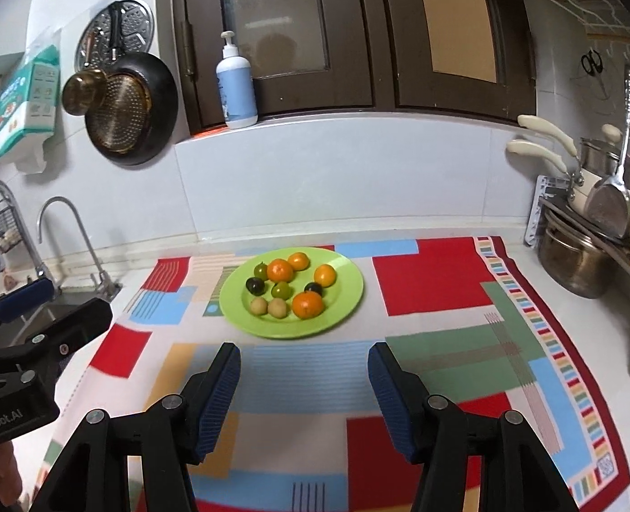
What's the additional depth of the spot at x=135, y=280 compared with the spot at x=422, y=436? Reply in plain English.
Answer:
The spot at x=135, y=280 is 44.5 centimetres farther back.
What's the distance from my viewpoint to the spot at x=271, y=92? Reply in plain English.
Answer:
44.8 centimetres or so.
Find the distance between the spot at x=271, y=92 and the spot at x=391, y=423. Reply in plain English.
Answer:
Around 52.7 centimetres.
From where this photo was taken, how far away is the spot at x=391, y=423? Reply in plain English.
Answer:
Roughly 7.7 centimetres from the viewpoint.
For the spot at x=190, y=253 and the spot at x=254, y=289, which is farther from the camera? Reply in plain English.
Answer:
The spot at x=190, y=253 is deeper.
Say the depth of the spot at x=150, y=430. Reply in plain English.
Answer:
It's about 5.4 centimetres away.
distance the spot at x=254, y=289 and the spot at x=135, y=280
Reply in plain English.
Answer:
~31.1 centimetres
